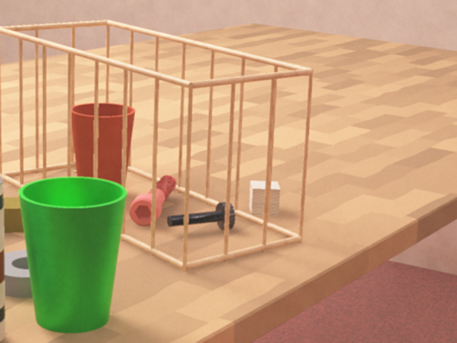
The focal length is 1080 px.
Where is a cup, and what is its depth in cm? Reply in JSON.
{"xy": [72, 249], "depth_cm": 82.9}
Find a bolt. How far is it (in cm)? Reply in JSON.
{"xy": [206, 217], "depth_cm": 110.6}
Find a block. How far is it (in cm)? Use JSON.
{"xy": [258, 198], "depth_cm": 116.8}
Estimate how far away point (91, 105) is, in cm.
122.0
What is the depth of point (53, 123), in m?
1.542
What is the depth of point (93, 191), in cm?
89.5
